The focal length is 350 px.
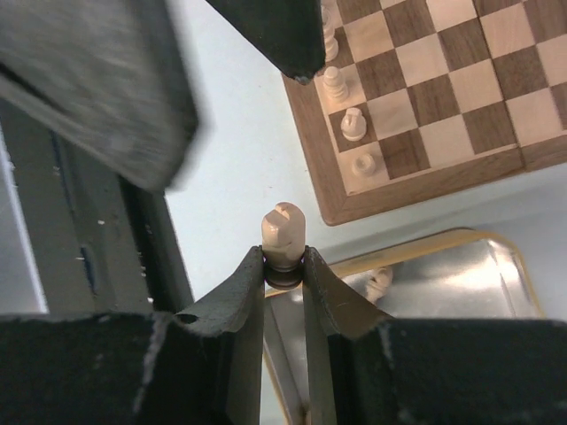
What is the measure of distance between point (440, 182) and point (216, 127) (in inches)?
7.58

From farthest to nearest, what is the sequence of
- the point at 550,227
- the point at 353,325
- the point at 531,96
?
the point at 550,227 → the point at 531,96 → the point at 353,325

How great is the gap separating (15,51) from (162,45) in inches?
0.87

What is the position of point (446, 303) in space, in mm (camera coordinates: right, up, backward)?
(124, -69, -267)

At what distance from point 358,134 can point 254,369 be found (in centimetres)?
19.8

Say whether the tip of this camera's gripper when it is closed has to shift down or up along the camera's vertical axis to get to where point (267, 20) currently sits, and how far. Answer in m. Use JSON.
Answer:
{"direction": "up", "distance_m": 0.081}

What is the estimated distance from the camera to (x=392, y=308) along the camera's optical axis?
27.6 cm

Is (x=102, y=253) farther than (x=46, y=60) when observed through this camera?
Yes

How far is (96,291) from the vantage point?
0.336 metres

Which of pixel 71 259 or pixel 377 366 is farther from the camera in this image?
pixel 71 259

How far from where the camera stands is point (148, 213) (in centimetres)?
33.7

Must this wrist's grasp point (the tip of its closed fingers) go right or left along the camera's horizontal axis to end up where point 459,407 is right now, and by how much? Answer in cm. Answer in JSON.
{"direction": "right", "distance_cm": 1.6}

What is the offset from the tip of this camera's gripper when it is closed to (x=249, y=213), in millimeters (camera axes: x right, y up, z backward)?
(-32, 18, -156)

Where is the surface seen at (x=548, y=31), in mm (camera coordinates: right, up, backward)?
(175, 123, -230)

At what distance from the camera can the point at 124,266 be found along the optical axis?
1.082 ft

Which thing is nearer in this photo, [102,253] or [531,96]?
[531,96]

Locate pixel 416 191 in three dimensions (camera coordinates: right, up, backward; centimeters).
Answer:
(9.4, 1.7, -25.0)

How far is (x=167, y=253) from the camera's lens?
33.2 cm

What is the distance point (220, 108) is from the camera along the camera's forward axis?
12.17 inches

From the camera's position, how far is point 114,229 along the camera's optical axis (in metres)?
0.332

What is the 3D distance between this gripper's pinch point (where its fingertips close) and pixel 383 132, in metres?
0.149

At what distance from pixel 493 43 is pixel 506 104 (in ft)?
0.140

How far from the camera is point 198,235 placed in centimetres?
31.6

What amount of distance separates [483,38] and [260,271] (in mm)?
237

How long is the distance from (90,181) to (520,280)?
1.207ft

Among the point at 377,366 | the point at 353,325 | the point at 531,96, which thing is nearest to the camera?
the point at 377,366

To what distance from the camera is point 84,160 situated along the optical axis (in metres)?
0.338
